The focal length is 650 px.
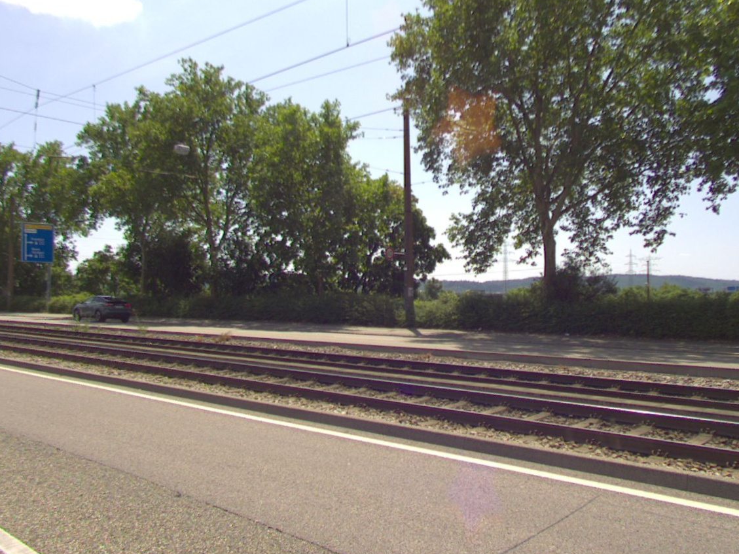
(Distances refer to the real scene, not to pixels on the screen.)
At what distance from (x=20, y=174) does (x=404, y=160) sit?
169 ft

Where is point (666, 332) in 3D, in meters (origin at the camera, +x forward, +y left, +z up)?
(23.59, -10.93, -2.00)

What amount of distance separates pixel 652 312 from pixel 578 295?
3.77m

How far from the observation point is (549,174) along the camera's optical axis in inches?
1177

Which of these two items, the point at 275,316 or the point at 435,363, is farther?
the point at 275,316

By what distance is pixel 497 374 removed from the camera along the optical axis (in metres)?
12.7

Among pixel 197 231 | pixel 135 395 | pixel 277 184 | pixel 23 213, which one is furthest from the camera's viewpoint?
pixel 23 213

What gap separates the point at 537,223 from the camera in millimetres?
31236

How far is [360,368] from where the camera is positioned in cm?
1316

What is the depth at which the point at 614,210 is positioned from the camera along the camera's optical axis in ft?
97.5

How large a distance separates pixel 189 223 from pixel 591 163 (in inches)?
1430

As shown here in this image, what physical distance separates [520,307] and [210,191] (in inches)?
1144

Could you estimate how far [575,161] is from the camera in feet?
82.1

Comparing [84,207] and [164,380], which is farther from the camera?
[84,207]

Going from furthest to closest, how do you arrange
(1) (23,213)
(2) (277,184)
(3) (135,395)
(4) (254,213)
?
(1) (23,213), (4) (254,213), (2) (277,184), (3) (135,395)

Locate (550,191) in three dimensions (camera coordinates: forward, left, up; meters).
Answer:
(30.10, -8.42, 3.87)

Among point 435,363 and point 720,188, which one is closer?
point 435,363

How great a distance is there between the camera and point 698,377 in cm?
1135

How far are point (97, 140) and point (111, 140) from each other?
1447 millimetres

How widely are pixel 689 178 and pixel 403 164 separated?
45.1 feet

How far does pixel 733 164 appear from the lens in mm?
23141

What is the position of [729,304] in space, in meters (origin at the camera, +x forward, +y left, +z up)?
(23.00, -12.96, -0.97)

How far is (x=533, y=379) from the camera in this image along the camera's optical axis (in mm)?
12235
